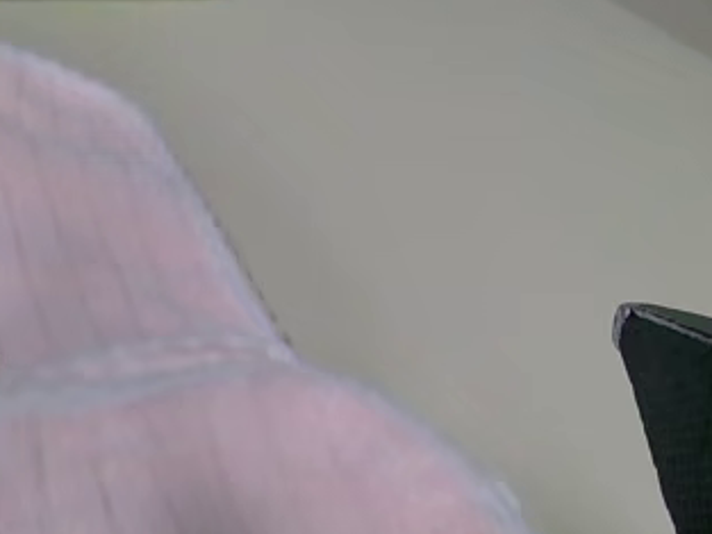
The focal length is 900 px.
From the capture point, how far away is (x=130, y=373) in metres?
0.226

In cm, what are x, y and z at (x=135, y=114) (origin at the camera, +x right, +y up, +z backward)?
(-8.3, 5.8, -33.5)

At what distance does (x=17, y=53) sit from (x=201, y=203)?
0.345ft

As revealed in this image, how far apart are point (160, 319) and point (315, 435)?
2.43 inches

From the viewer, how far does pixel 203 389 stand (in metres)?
0.224

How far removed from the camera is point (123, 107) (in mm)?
330

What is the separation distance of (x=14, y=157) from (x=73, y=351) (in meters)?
0.093

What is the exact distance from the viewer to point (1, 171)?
0.921 feet

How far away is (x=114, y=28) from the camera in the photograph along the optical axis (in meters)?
0.398

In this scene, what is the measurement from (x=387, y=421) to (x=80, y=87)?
0.181 metres

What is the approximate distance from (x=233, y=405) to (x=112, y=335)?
0.143 feet

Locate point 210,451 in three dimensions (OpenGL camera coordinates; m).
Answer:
(-0.034, -0.043, -0.209)

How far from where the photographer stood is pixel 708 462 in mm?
89

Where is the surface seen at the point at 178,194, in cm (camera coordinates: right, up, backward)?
(-5.9, 2.5, -29.9)

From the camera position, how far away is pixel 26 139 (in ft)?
0.979

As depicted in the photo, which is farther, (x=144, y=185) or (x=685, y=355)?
(x=144, y=185)

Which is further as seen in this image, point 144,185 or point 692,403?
point 144,185

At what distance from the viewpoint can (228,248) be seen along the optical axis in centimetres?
28.2

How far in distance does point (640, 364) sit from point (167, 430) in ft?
0.441

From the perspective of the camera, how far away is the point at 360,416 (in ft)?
0.713
